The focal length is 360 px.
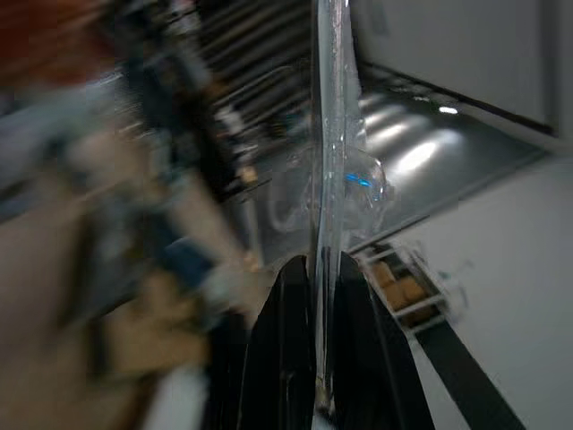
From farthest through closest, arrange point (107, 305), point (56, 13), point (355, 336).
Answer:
point (107, 305) > point (56, 13) > point (355, 336)

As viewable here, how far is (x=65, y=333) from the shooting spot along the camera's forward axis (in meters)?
0.183

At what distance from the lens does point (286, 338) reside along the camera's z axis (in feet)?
0.222

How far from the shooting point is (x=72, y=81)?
0.643 ft

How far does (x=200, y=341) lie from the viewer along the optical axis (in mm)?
308

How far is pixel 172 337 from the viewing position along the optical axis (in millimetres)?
268

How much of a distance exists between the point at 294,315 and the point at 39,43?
17.1 centimetres

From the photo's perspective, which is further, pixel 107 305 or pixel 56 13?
pixel 107 305

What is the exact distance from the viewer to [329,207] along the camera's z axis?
0.278 ft

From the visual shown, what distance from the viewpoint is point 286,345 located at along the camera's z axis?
0.219 ft

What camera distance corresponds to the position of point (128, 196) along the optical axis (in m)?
0.299

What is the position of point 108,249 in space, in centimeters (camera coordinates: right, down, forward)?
(-11.7, 2.5, 24.1)

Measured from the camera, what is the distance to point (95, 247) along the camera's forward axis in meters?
0.229

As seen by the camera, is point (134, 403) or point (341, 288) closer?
point (341, 288)

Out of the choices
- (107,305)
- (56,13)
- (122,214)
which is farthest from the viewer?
(122,214)

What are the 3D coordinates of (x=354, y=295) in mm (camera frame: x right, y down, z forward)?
(14, 17, 76)

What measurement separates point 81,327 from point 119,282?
0.147ft

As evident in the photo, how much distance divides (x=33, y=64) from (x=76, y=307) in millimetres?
122

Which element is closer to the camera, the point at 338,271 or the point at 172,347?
the point at 338,271

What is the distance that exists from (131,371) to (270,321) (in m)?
0.177

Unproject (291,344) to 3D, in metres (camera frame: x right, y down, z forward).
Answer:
(0.001, 0.025, 0.068)

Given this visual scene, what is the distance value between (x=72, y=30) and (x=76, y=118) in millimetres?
73
